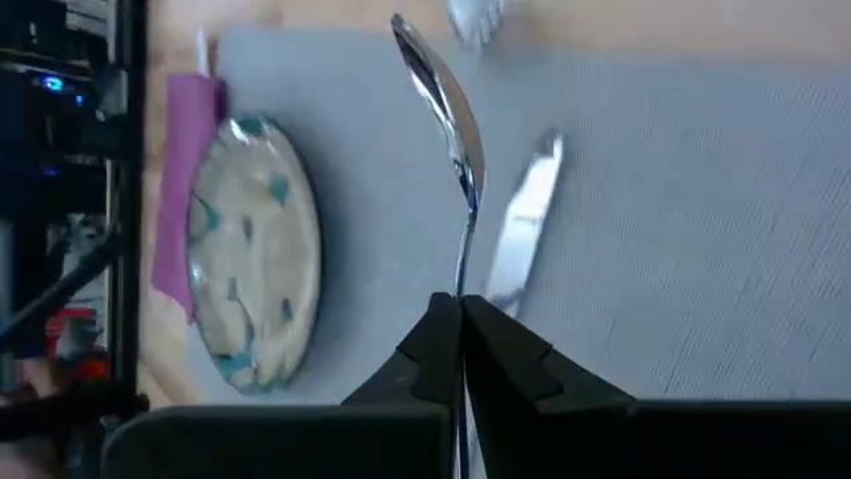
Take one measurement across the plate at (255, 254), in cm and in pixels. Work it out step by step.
True size ≈ 20.5 cm
Edges: (248, 117), (259, 391)
Apparent size = √((259 − 248)² + (391 − 117)²) = 274 px
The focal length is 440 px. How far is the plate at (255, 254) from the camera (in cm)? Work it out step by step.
Depth = focal length × true size ÷ apparent size = 440 × 20.5 ÷ 274 = 32.9 cm
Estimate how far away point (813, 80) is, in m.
0.13
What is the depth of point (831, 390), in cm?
12.9
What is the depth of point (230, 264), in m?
0.38
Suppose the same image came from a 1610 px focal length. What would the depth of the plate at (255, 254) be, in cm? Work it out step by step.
Depth = focal length × true size ÷ apparent size = 1610 × 20.5 ÷ 274 = 120.5 cm
